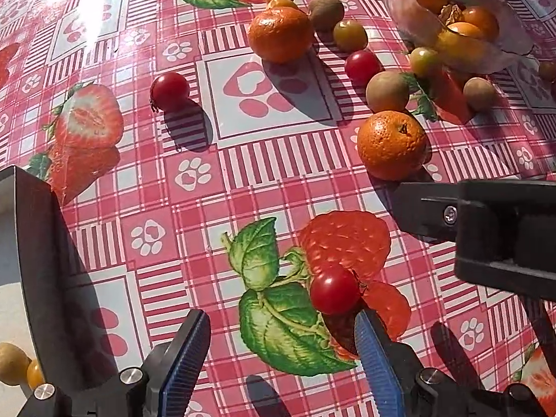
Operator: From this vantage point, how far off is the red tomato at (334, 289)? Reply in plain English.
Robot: The red tomato at (334, 289) lies at roughly 5.2 in from the camera.
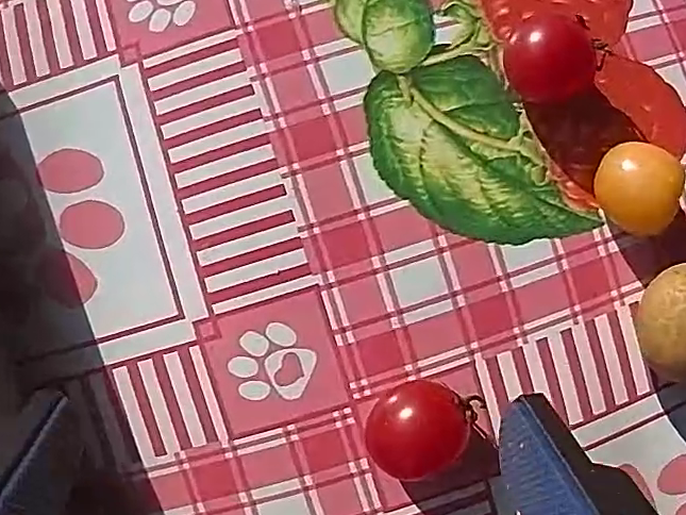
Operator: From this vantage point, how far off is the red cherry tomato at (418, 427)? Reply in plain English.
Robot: The red cherry tomato at (418, 427) lies at roughly 5.1 in from the camera.
